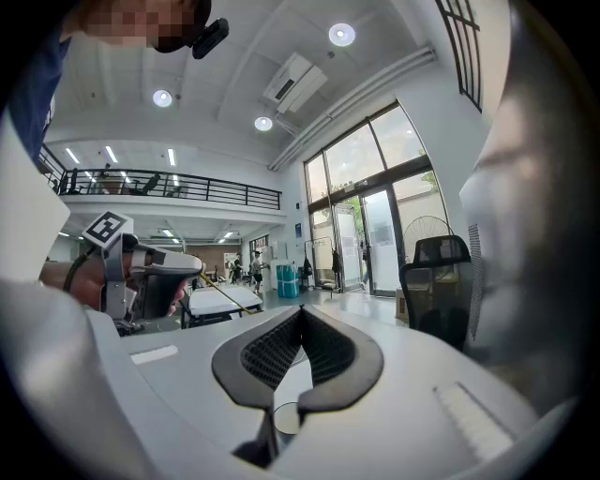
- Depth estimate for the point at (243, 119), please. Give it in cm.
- 369.8 centimeters.
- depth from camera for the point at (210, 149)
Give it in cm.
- 385.0 centimeters.
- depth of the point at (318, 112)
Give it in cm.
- 344.8 centimeters.
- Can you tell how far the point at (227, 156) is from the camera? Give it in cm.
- 428.8 centimeters.
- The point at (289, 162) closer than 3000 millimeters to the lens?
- No.
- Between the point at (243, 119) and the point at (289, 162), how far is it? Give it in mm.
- 2251 millimeters.
